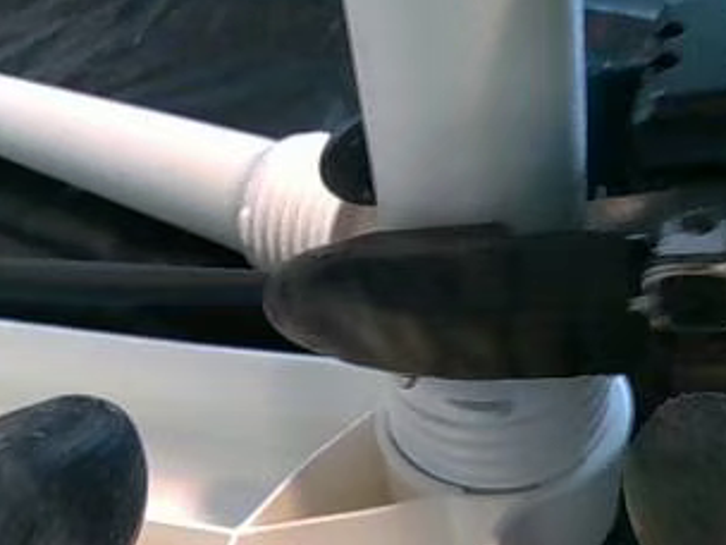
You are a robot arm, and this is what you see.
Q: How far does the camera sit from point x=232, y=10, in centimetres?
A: 41.4
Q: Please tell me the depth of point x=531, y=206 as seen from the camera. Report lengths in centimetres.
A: 15.0
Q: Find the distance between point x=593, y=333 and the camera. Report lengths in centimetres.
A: 14.2
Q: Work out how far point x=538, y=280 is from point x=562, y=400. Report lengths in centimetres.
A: 3.5
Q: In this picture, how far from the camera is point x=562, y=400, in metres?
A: 0.167
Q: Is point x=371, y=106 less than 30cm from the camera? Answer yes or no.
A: Yes.
